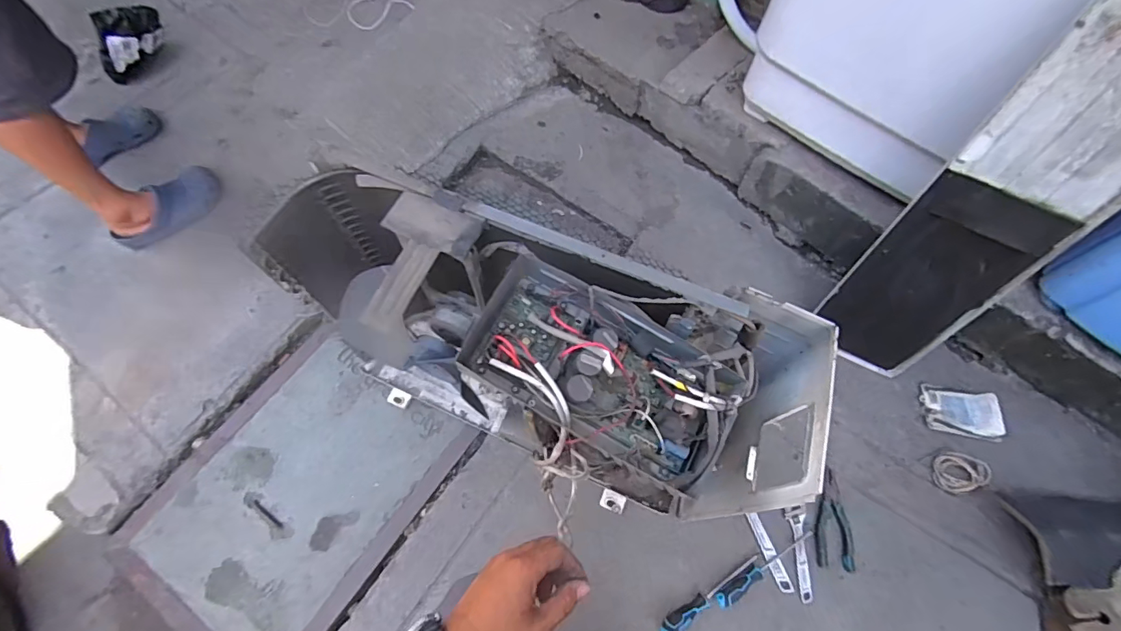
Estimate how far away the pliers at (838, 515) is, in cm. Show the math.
Opposite edges: (829, 468), (843, 569)
Physical size parallel to the image plane ≈ 21.8 cm
Size in the image = √((843 − 829)² + (569 − 468)²) = 102 px
Focal length ≈ 480 px
Depth = focal length × physical size / size in the image = 480 × 21.8 / 102 = 102.6 cm
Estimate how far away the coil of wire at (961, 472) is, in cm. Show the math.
Opposite edges: (930, 463), (991, 480)
Physical size parallel to the image plane ≈ 13.5 cm
Size in the image = √((991 − 930)² + (480 − 463)²) = 63 px
Depth = focal length × physical size / size in the image = 480 × 13.5 / 63 = 102.9 cm
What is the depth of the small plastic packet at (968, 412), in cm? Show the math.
Opposite edges: (921, 407), (1004, 418)
Physical size parallel to the image plane ≈ 19.0 cm
Size in the image = √((1004 − 921)² + (418 − 407)²) = 84 px
Depth = focal length × physical size / size in the image = 480 × 19.0 / 84 = 108.6 cm
